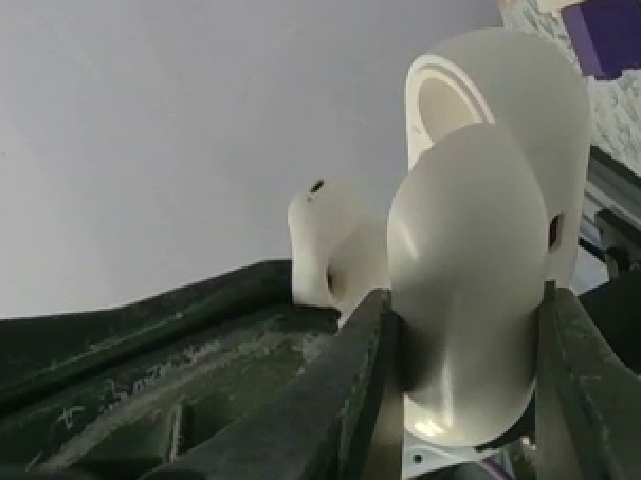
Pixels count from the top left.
Operator: Which has more distance from the camera: the point at (436, 87) or the point at (43, 360)?
Robot: The point at (43, 360).
Operator: Let me know the depth of the pale rounded plastic charging case at (474, 240).
Robot: 11.9 centimeters.
Operator: The point at (568, 102) or the point at (172, 263), which one's closer?
Robot: The point at (568, 102).
